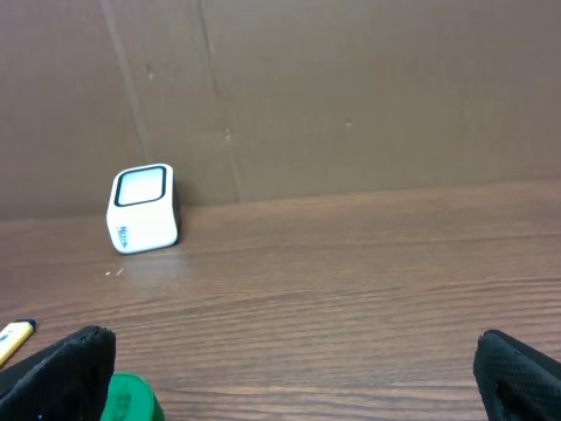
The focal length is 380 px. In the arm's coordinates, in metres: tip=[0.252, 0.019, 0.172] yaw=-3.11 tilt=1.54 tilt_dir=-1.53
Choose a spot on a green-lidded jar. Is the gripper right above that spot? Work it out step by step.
Green-lidded jar: pixel (131, 405)
Going straight down, the gripper lands: below the picture
Error right in the picture ≈ -0.104 m
Error up in the picture ≈ 0.066 m
Picture right, in the arm's axes = (cos(yaw), sin(yaw)) = (cos(-3.11), sin(-3.11)) = (-1.000, -0.032)
Picture up, in the arm's axes = (-sin(yaw), cos(yaw)) = (0.032, -1.000)
Move = error right × picture right + error up × picture up = -0.104 × (-1.000, -0.032) + 0.066 × (0.032, -1.000) = (0.106, -0.063) m
Target = tip + move = (0.252, 0.019) + (0.106, -0.063) = (0.358, -0.044) m
Length of the move = √(0.106² + (-0.063)²) = 0.123 m
Lined up (within 0.02 m)? 0.123 ≥ 0.02, so no
